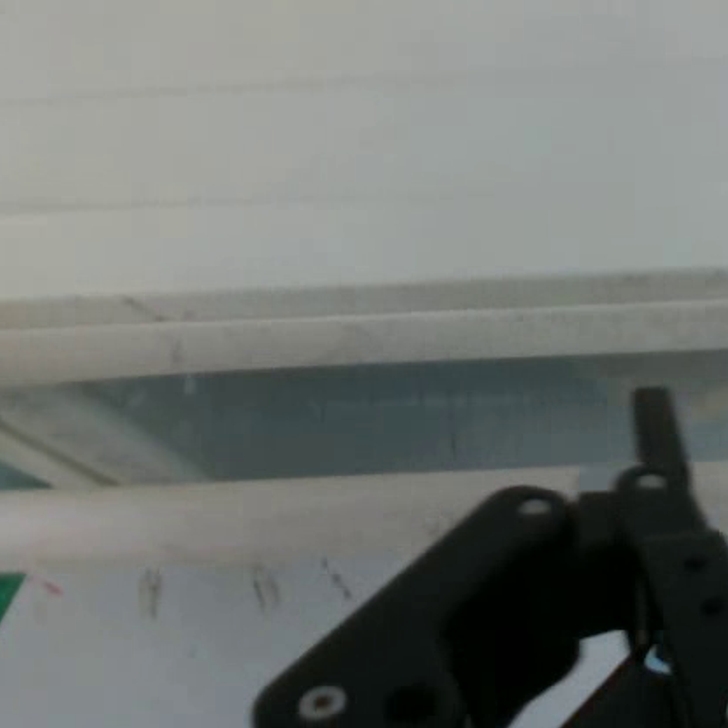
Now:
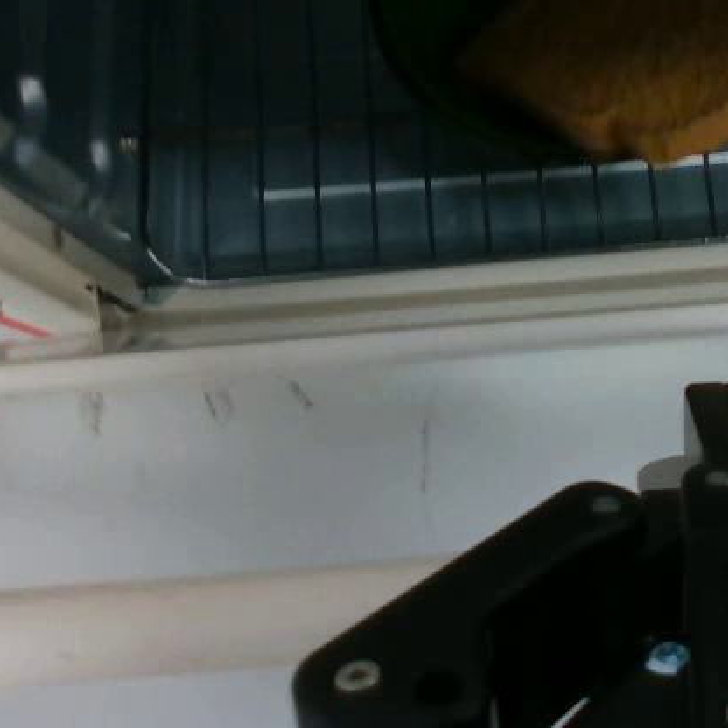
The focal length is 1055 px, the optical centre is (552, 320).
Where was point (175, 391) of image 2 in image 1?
[228, 577]
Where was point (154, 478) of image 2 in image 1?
[204, 661]
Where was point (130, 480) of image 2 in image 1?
[182, 661]
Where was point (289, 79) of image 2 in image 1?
hidden
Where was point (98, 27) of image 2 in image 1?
hidden
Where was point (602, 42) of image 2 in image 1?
hidden
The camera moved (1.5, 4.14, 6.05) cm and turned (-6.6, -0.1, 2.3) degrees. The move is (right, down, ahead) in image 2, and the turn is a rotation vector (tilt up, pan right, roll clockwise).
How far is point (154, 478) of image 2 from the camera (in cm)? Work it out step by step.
In image 1: (204, 661)
Lens distortion: small
With the camera's turn undone = (204, 661) rotated by (6.6, 0.1, -2.3) degrees = (228, 544)
Parallax in x = 228 − 154 = 74 px
Pixels from centre = 228 − 552 = -324 px
Depth = (focal length × move right − pixels from centre × move ahead) ÷ parallax = (1055 × 1.5 − (-324) × 6.05) ÷ 74 = (1582.5 − (-1960.2)) ÷ 74 = 3542.7 ÷ 74 = 47.9 cm
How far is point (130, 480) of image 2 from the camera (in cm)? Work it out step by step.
In image 1: (182, 661)
Lens distortion: small
With the camera's turn undone = (182, 661) rotated by (6.6, 0.1, -2.3) degrees = (206, 545)
Parallax in x = 206 − 130 = 76 px
Pixels from centre = 206 − 552 = -346 px
Depth = (focal length × move right − pixels from centre × move ahead) ÷ parallax = (1055 × 1.5 − (-346) × 6.05) ÷ 76 = (1582.5 − (-2093.3)) ÷ 76 = 3675.8 ÷ 76 = 48.4 cm
